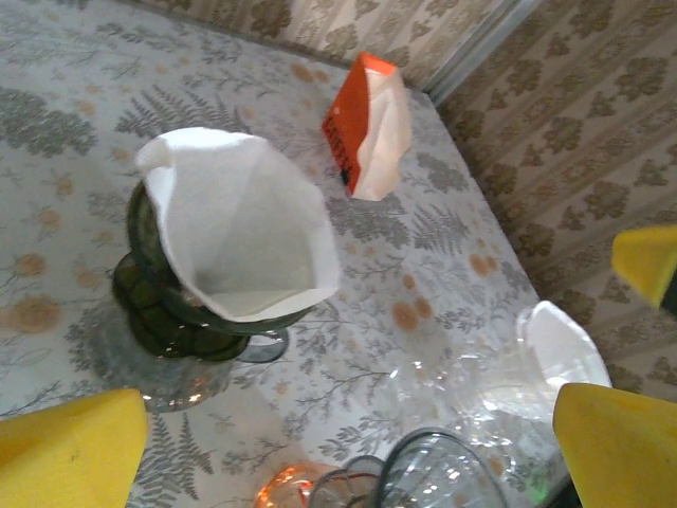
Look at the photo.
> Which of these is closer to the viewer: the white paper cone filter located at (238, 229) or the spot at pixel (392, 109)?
the white paper cone filter located at (238, 229)
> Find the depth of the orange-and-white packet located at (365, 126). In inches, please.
19.7 inches
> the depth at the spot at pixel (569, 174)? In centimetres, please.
73.0 centimetres
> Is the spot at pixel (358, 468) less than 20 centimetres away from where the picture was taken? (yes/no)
no
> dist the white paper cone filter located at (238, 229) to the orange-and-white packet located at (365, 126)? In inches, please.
11.9 inches
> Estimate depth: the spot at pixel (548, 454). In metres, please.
0.534 metres
